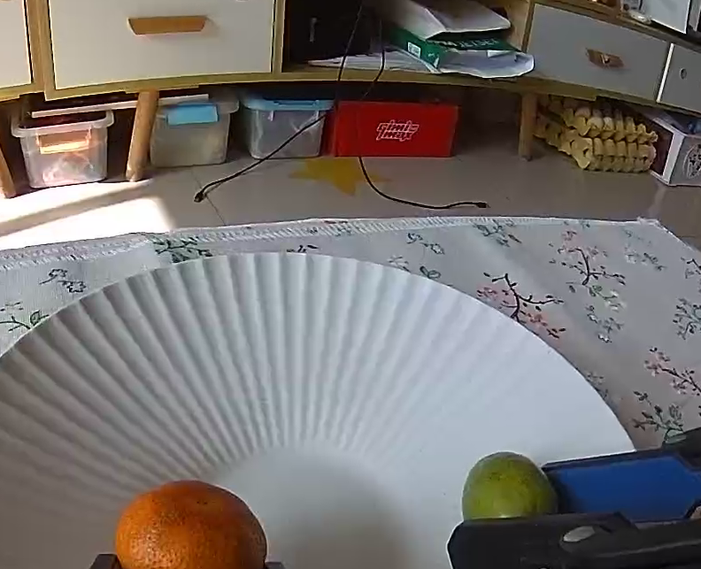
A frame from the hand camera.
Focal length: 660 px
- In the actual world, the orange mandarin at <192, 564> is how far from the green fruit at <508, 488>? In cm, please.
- ~8.6 centimetres
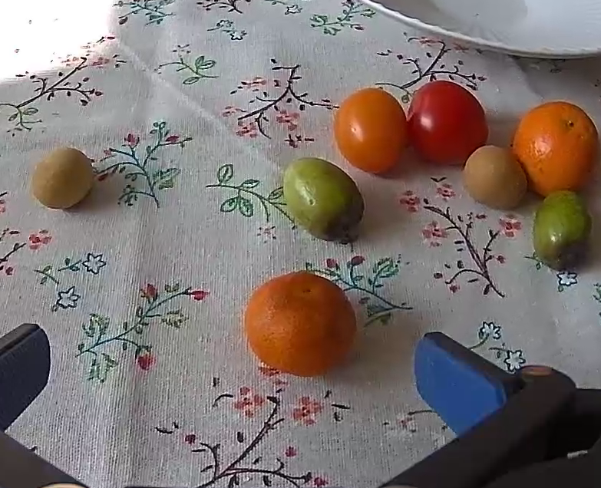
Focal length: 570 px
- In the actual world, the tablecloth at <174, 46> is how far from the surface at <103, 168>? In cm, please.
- ~9.2 centimetres
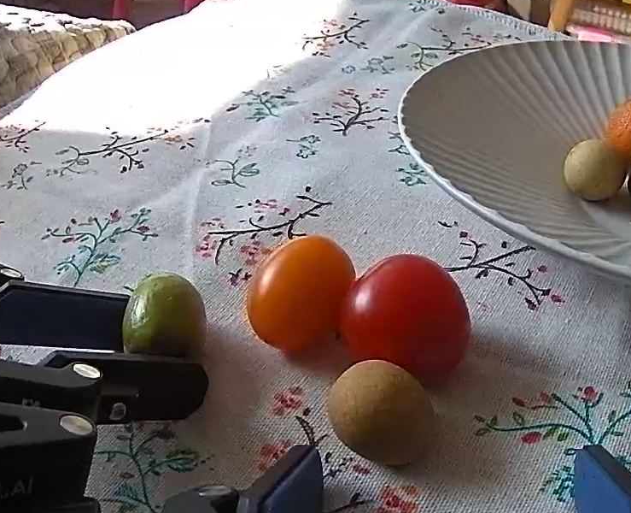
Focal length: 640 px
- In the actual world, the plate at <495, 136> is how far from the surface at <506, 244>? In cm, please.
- ~5.4 centimetres
